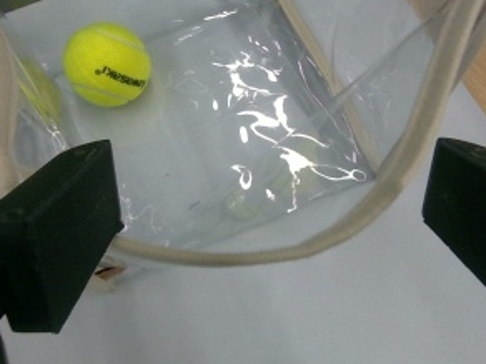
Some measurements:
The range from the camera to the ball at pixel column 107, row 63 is 11.1 in.
